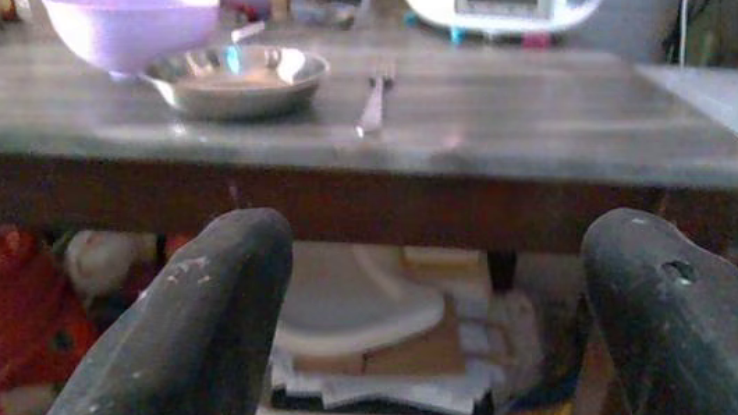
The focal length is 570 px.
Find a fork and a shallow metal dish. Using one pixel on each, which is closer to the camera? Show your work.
Fork: pixel (368, 126), depth ≈ 39.9 cm
Shallow metal dish: pixel (233, 75), depth ≈ 46.1 cm
Comparison: 39.9 < 46.1
Closer: fork
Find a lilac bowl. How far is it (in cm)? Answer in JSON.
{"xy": [117, 28], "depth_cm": 43.8}
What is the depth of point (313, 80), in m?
0.407
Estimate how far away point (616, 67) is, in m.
0.628
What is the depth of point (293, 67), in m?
0.460
